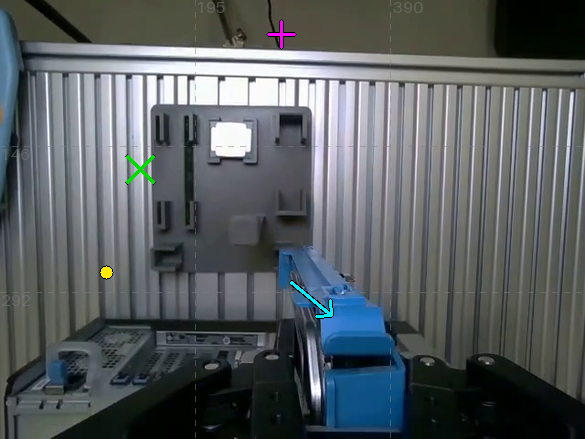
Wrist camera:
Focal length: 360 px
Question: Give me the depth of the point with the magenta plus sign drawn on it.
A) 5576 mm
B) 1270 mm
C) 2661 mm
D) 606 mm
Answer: B)

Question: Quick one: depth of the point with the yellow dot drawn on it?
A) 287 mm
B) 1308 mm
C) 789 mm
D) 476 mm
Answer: D)

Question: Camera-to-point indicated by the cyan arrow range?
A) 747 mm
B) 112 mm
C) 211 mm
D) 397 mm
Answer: B)

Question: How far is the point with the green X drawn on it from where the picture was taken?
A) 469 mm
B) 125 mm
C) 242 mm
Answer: A)

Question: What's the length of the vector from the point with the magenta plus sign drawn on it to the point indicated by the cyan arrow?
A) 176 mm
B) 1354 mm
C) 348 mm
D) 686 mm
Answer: B)

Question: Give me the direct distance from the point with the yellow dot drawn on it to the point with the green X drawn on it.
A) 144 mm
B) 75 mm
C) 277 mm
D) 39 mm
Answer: A)

